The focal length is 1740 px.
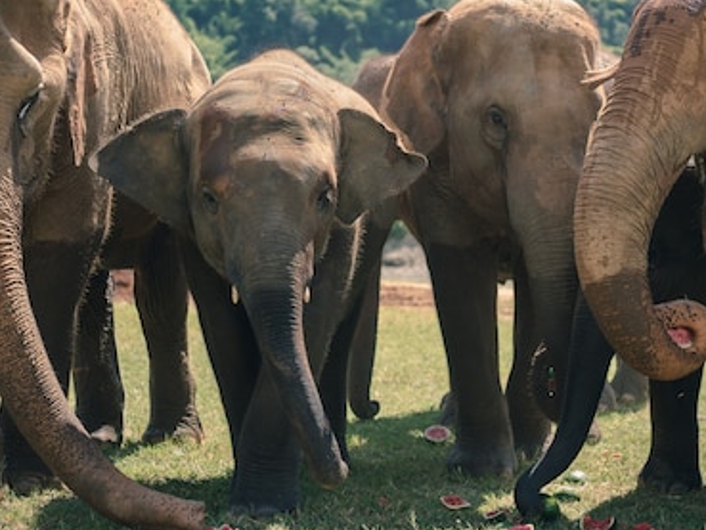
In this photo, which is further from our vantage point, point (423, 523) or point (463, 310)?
point (463, 310)

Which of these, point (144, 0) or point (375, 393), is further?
point (375, 393)

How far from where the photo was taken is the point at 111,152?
8.60 meters

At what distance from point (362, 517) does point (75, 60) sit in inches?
103

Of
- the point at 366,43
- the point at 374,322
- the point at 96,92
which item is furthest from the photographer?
the point at 366,43

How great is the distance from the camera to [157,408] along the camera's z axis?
37.3 ft

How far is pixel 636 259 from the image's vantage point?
6872 millimetres

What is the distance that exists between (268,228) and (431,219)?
2810mm

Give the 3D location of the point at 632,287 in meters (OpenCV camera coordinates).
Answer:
(1.10, 0.09, 6.84)

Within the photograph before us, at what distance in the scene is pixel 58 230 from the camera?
877 centimetres

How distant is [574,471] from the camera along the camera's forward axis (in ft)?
32.2

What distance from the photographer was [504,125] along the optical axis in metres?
9.94

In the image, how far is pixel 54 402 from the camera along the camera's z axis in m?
7.27

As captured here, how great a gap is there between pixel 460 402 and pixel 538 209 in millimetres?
1276

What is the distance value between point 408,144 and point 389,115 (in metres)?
0.61

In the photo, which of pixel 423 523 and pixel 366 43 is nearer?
pixel 423 523

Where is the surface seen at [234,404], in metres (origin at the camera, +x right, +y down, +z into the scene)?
(-0.61, 0.71, 8.92)

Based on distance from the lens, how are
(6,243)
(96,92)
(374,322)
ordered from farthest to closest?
(374,322) → (96,92) → (6,243)

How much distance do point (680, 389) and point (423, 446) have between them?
2.77m

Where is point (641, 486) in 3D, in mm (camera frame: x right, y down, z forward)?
(1529, 1174, 9186)

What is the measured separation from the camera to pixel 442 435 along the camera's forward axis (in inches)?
464

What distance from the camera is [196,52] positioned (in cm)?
1173

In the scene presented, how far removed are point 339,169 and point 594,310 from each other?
2221 mm
